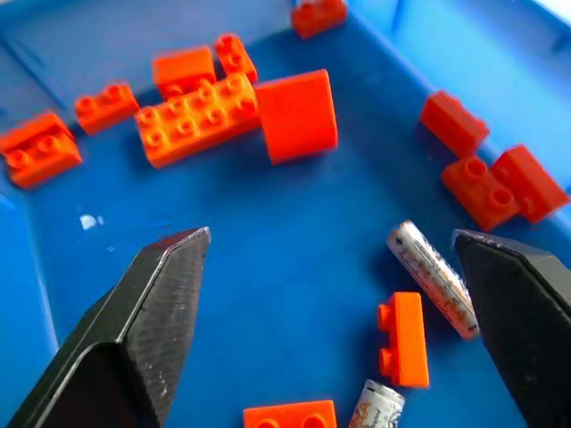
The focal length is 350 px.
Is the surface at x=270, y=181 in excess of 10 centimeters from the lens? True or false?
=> true
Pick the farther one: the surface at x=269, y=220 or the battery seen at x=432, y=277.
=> the surface at x=269, y=220
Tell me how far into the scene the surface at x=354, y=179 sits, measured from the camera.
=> about 15.9 centimeters
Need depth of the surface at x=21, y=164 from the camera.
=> about 15.8 centimeters
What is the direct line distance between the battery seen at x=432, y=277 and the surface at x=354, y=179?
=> about 5.5 centimeters
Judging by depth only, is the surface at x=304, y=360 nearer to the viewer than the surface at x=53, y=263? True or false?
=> true
